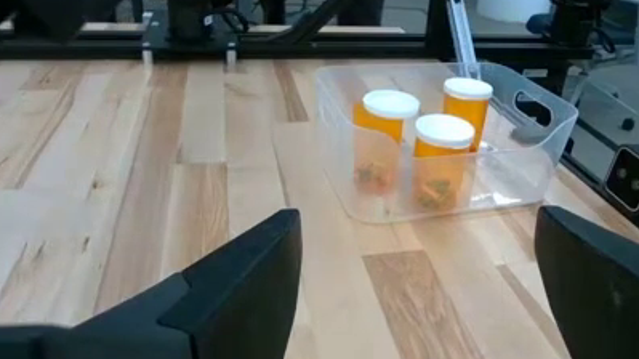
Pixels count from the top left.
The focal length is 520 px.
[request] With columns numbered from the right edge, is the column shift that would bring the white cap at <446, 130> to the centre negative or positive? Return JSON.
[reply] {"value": "positive"}
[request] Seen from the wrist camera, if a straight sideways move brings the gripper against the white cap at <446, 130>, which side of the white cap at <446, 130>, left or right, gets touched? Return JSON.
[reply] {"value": "left"}
